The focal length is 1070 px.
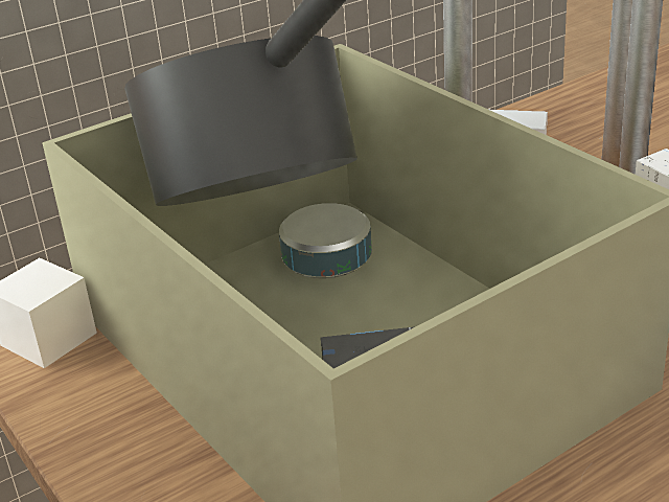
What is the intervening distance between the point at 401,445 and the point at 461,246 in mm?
338

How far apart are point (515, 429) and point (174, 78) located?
0.35m

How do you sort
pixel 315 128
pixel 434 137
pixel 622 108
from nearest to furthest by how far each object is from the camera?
pixel 315 128 → pixel 434 137 → pixel 622 108

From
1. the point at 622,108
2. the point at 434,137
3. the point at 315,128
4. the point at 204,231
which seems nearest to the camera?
the point at 315,128

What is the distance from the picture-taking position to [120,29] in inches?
50.51

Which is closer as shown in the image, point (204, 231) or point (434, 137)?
point (434, 137)

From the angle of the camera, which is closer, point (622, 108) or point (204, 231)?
point (204, 231)

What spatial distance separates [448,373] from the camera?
64.9 centimetres

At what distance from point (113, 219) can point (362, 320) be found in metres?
0.24

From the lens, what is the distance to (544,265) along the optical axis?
669 mm

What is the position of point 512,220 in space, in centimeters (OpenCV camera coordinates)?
(14.7, -2.6, 88.1)

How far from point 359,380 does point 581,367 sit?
0.680 feet

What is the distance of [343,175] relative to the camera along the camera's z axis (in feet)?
3.51

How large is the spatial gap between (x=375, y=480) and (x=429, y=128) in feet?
1.24

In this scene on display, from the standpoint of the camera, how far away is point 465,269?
964mm

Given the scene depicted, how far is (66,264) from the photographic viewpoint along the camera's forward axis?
1373 mm

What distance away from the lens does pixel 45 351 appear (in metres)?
0.89

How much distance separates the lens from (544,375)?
71.2 cm

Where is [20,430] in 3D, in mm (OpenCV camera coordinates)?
(-243, 139, 831)

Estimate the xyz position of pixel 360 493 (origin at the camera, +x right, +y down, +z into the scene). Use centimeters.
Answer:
(1.5, 14.6, 64.4)

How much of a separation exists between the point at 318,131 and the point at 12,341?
12.93 inches

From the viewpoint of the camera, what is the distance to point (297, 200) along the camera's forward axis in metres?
1.05
